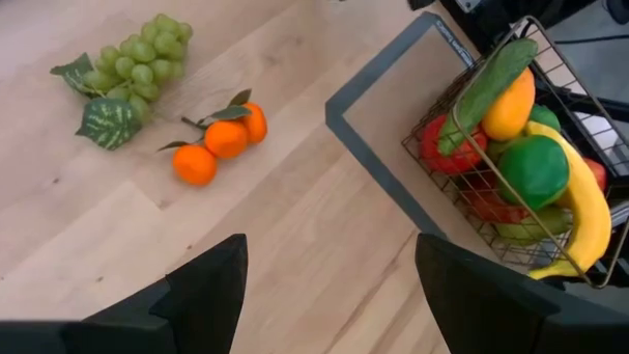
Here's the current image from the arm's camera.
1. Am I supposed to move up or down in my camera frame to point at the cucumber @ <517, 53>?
up
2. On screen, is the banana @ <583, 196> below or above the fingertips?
above
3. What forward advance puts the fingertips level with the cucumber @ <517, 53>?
306 millimetres
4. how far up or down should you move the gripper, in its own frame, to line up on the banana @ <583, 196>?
down by 80 millimetres
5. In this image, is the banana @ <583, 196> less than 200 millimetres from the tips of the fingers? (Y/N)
N
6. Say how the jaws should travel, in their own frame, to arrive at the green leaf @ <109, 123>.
left by 184 millimetres, up by 9 millimetres, forward by 208 millimetres
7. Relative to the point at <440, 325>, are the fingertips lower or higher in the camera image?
higher
